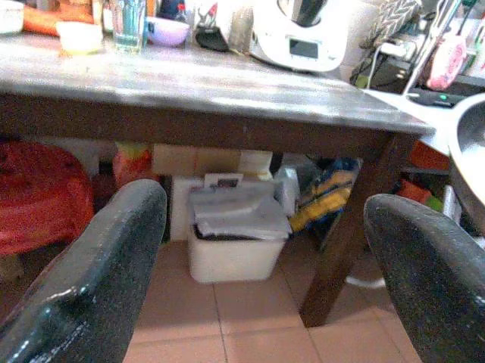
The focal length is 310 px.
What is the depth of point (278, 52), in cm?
85.2
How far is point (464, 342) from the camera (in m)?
0.06
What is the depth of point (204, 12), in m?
0.98
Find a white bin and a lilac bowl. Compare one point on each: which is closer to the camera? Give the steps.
White bin: pixel (217, 261), depth ≈ 100.7 cm
Lilac bowl: pixel (169, 33), depth ≈ 84.4 cm
Compare the depths: 84.4 < 100.7
Closer: lilac bowl
